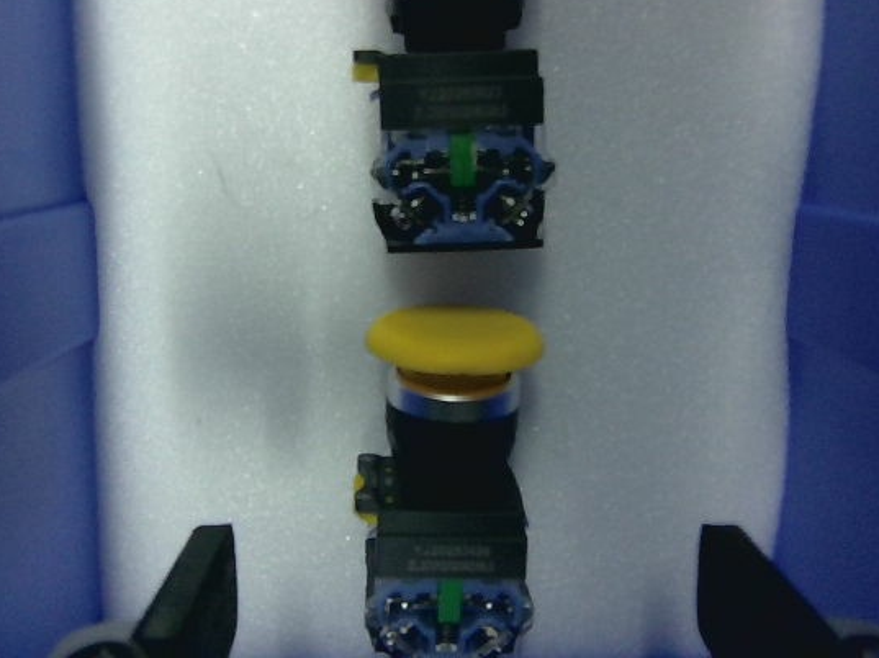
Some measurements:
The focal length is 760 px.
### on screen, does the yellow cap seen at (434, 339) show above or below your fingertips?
above

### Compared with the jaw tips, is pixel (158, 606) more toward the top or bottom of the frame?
bottom

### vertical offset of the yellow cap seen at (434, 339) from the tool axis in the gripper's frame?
4.2 cm up

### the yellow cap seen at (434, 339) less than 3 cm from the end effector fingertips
no

